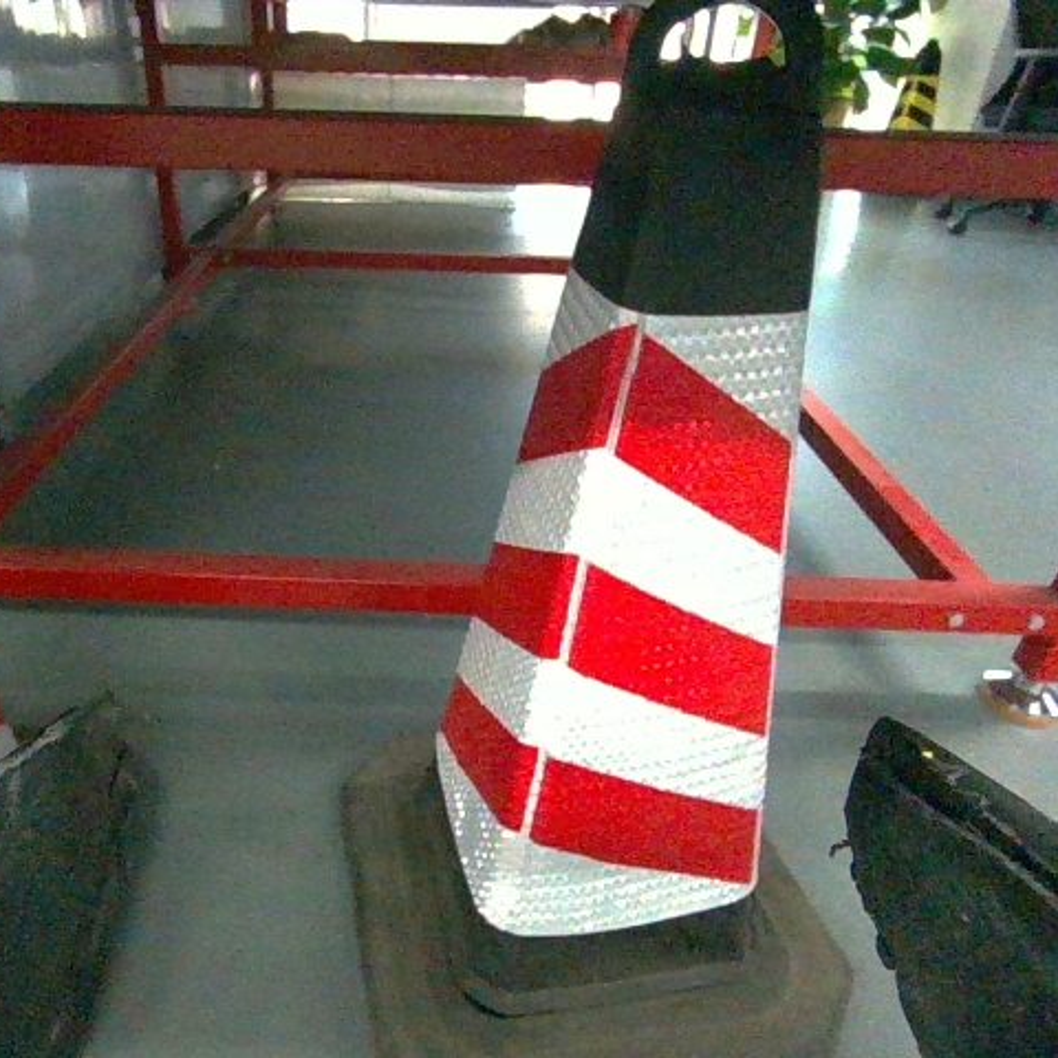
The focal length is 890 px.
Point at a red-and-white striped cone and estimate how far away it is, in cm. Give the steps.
Pixel: (600, 748)
Opposite edges: (520, 454), (788, 479)
Size in pixels = sqrt((788 - 520)**2 + (479 - 454)**2) = 269 px
Physical size ~ 15.5 cm
Distance from the camera = focal length * physical size / size in pixels = 890 * 15.5 / 269 = 51.3 cm
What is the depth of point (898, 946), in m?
0.092
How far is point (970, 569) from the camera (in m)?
0.943
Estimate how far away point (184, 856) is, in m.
0.771
